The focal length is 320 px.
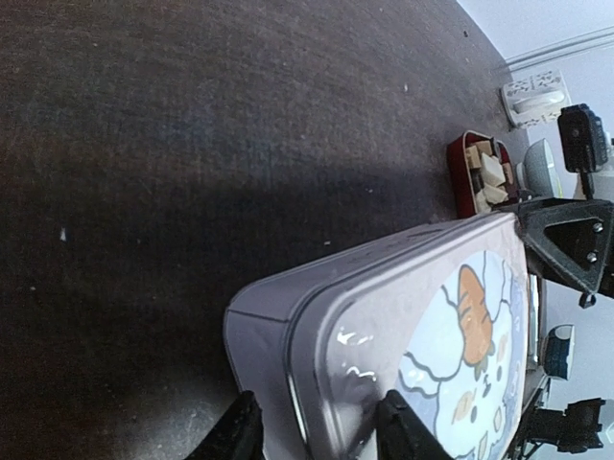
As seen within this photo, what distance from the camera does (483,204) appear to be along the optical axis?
0.269m

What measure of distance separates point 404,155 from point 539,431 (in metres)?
0.532

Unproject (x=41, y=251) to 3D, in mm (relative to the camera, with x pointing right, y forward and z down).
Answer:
(-92, 82, 4)

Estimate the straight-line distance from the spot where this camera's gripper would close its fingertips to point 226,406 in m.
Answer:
0.050

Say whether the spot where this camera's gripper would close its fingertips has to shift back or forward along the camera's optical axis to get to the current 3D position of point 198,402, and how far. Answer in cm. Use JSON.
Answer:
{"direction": "forward", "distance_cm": 2.0}

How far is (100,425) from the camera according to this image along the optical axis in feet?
0.283

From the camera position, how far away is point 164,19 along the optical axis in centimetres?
11.4

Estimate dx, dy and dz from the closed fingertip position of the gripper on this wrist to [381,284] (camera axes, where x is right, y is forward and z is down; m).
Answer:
(0.019, 0.003, -0.039)

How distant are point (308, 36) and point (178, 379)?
196 mm

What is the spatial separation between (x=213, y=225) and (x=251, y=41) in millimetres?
100

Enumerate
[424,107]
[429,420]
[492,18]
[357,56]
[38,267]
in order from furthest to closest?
[492,18] → [424,107] → [357,56] → [429,420] → [38,267]

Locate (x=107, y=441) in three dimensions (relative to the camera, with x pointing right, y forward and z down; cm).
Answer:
(-7.7, 8.6, 7.5)

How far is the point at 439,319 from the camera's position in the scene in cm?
11.4

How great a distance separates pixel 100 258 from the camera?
96mm

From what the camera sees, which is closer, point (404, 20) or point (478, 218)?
point (478, 218)

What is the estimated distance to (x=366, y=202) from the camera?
0.189 metres

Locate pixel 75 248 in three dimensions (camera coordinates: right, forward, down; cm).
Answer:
(-8.3, 9.0, 0.3)

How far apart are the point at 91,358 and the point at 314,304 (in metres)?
0.082

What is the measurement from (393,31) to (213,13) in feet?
0.594

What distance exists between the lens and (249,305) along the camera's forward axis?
107mm

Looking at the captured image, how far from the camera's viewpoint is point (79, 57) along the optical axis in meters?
0.091

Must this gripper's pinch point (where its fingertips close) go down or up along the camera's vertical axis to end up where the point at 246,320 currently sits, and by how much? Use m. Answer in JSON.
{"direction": "up", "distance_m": 0.026}

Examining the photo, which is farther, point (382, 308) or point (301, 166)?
point (301, 166)

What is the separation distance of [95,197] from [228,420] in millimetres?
87

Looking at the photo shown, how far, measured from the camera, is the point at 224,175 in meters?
0.131

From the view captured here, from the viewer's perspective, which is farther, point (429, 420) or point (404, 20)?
point (404, 20)

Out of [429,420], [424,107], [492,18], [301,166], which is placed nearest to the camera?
[429,420]
